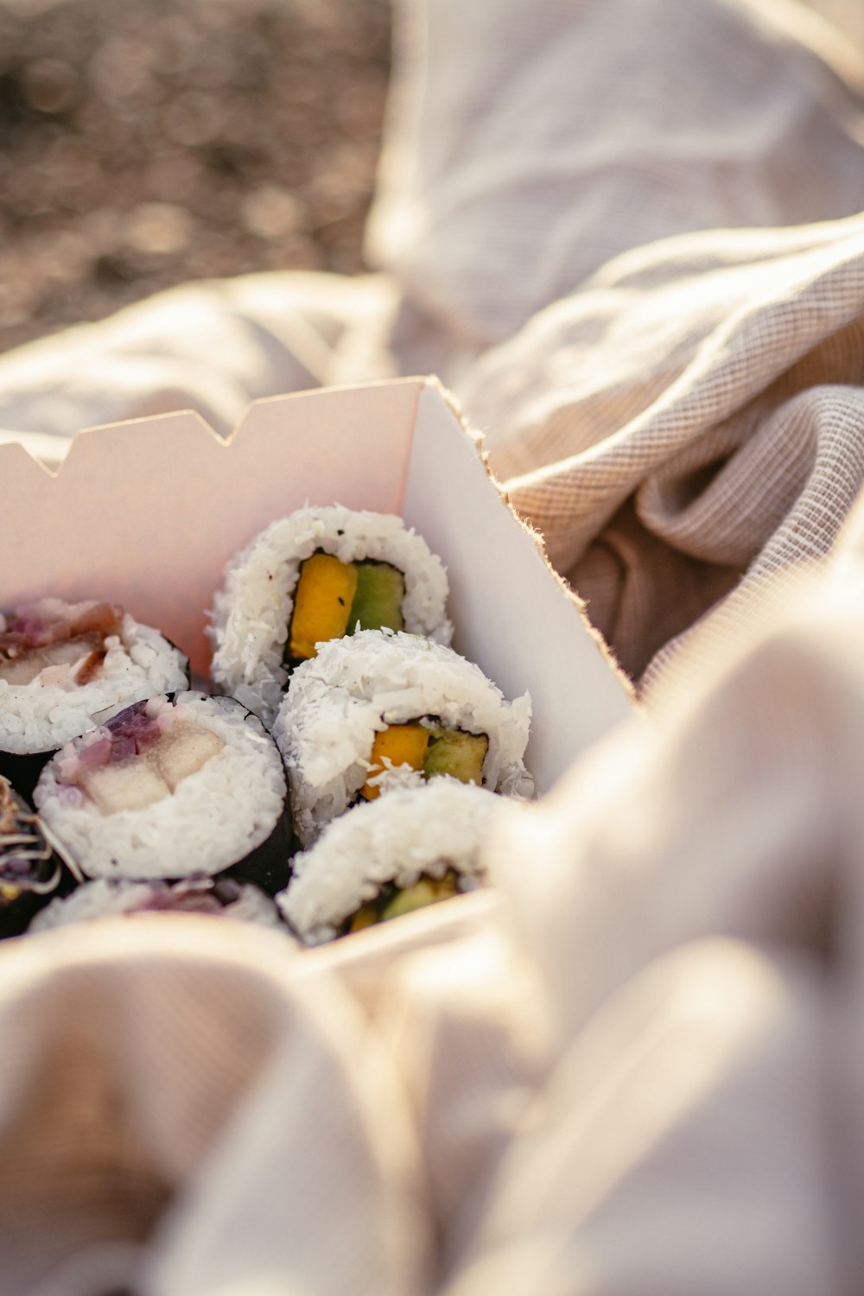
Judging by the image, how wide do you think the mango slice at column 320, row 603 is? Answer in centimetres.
1.1 centimetres, roughly.

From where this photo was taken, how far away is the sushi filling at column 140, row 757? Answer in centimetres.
26.3 centimetres.

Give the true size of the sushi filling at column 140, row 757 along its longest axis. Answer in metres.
I'd put the sushi filling at column 140, row 757 at 0.027 metres.

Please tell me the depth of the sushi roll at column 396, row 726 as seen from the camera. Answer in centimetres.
It's 26.7 centimetres away.

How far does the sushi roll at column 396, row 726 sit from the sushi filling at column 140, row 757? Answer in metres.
They're about 0.045 metres apart.

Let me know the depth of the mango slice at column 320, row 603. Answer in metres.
The depth is 0.290 metres.

